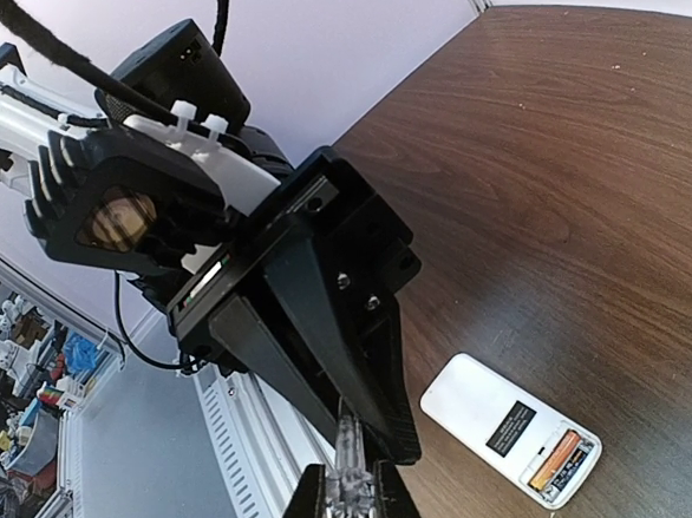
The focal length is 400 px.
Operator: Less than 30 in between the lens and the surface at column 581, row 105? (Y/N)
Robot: Y
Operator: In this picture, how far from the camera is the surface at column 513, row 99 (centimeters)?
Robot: 45.6 cm
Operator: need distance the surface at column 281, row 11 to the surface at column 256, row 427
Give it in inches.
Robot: 23.8 in
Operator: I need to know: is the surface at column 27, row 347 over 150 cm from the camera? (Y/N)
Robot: N
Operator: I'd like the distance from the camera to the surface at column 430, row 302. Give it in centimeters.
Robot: 35.4 cm
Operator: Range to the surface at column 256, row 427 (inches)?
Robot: 14.8 in
